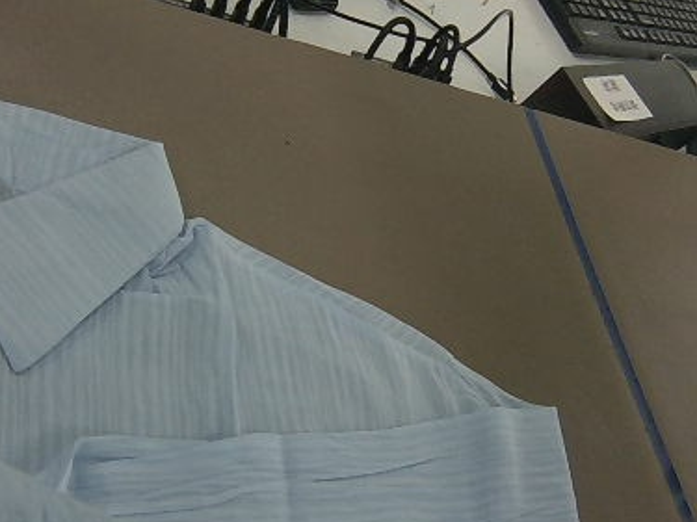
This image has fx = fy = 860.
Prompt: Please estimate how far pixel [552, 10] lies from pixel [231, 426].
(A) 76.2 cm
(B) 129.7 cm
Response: A

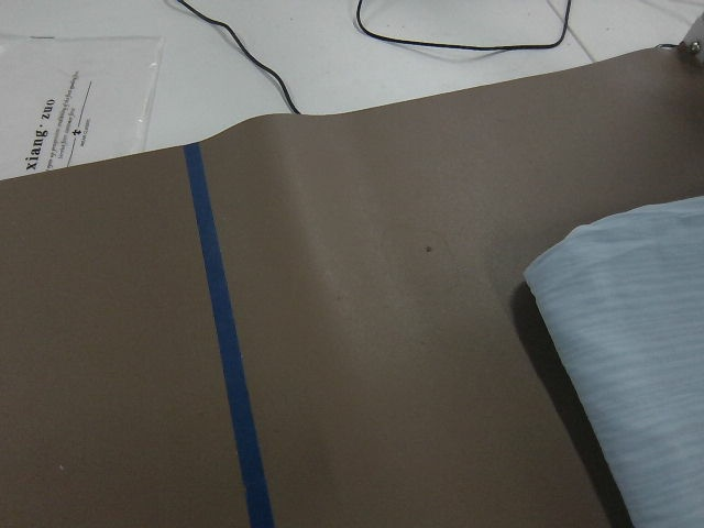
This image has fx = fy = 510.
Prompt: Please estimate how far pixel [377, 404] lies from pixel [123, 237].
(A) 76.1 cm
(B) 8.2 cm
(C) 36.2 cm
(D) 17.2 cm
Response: D

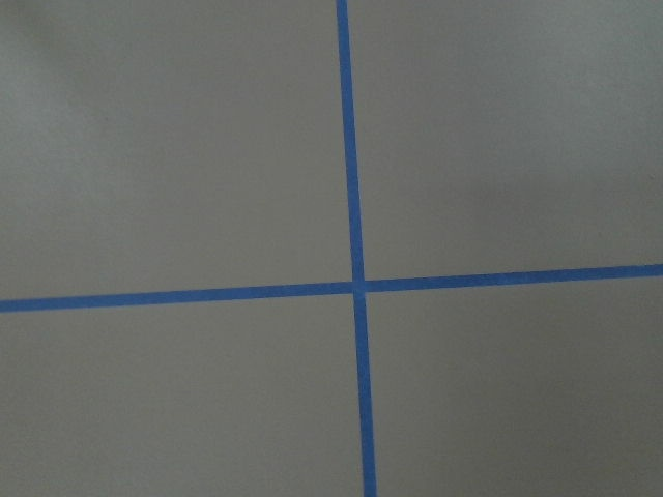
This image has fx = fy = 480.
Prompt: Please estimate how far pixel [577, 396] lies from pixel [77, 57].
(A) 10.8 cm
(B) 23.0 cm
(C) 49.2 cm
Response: C

